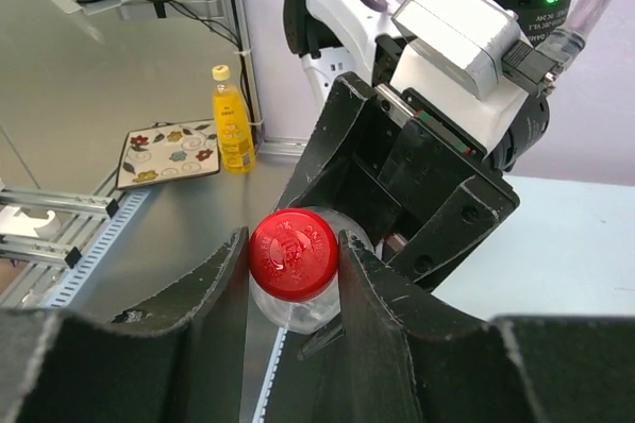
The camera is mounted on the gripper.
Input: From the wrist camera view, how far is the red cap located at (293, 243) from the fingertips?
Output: It measures 0.015 m.
